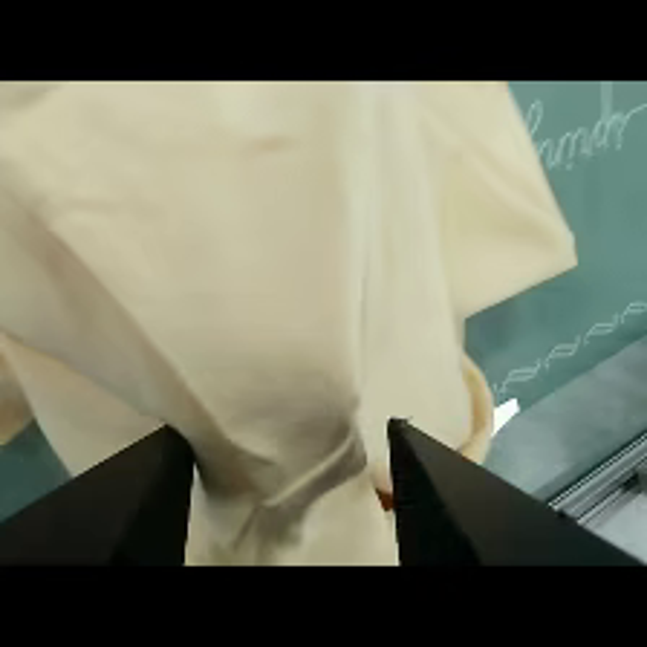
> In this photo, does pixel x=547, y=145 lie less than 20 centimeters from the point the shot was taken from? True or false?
False.
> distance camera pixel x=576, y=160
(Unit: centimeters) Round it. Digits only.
38
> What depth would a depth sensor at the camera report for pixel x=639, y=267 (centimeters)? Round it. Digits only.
41
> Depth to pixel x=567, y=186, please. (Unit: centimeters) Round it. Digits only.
38
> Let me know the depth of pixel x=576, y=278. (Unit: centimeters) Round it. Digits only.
39
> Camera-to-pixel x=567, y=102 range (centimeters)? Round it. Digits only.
38
